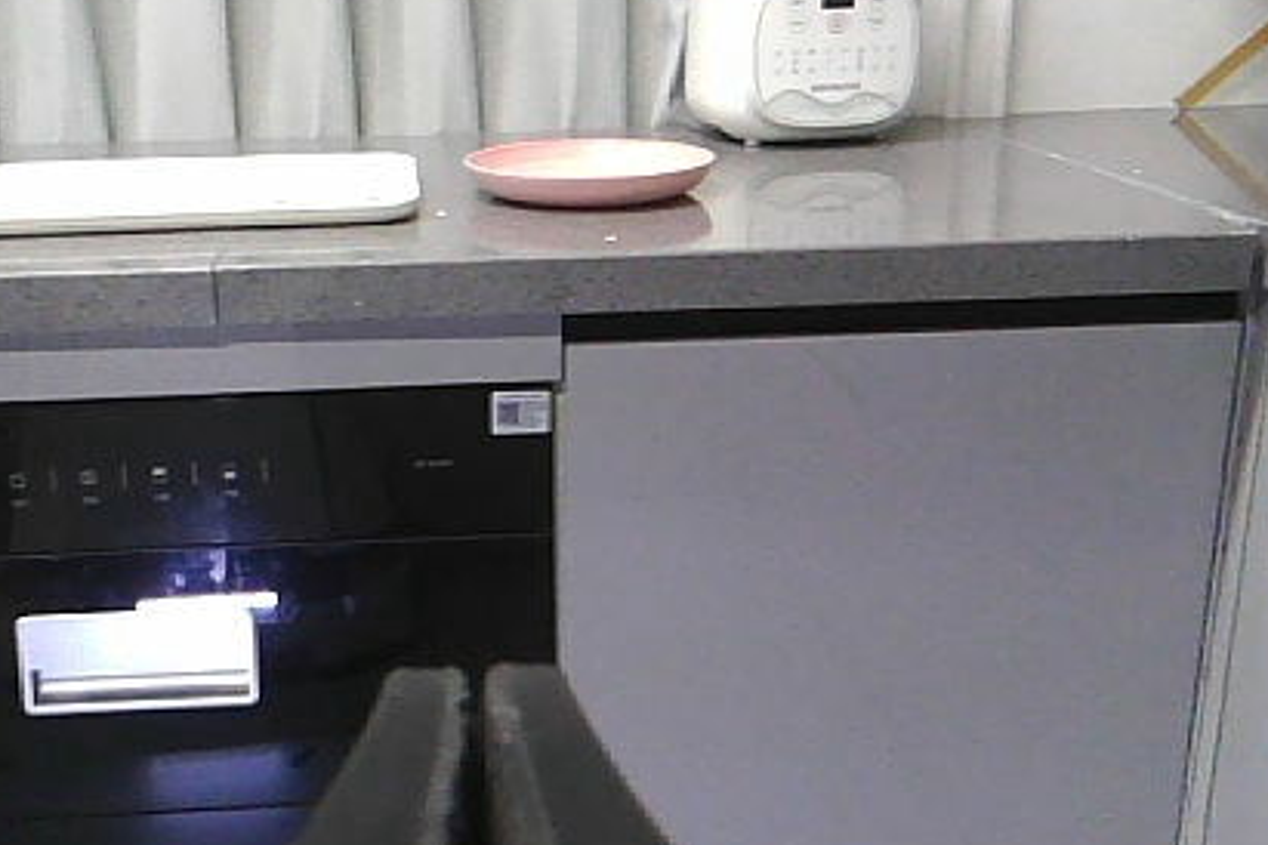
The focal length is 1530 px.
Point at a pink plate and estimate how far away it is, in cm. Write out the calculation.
Position in the image: (590, 183)
Endpoints: (470, 172), (708, 172)
Apparent size = 708 - 470 = 238 px
Actual size ≈ 17.9 cm
Distance = focal length · actual size / apparent size = 1530 · 17.9 / 238 = 115.1 cm
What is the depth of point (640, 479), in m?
1.049
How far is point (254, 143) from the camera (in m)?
1.577
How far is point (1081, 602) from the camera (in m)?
1.092
